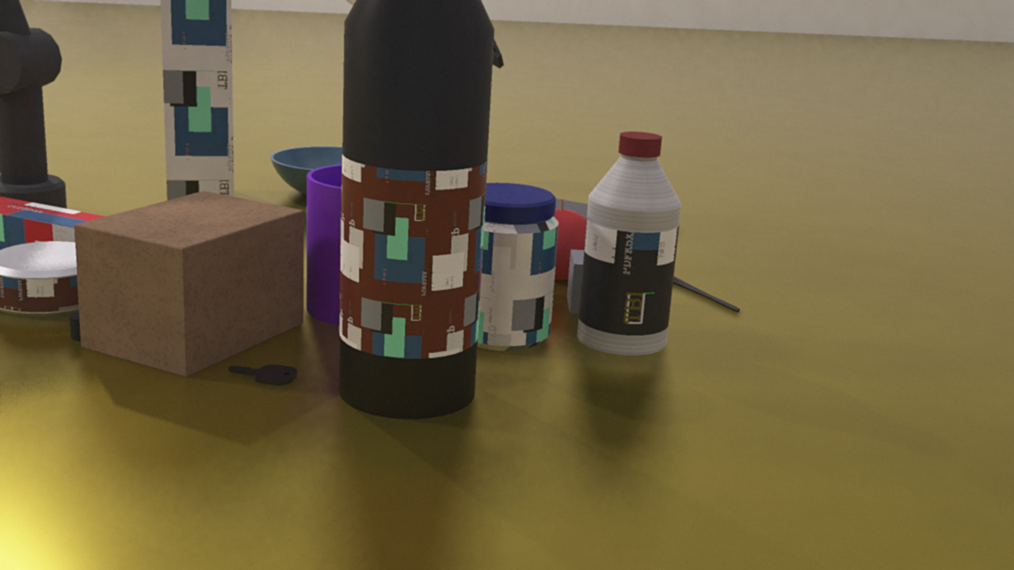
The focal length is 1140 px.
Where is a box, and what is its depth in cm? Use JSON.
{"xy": [189, 279], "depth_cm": 72.6}
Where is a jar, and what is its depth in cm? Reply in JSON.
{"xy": [517, 267], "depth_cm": 79.6}
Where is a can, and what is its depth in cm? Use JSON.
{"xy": [39, 279], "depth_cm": 81.8}
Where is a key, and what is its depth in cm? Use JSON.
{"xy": [268, 374], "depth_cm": 74.5}
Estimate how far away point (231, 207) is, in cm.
81.9
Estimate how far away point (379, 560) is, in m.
0.55
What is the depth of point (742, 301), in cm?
96.3
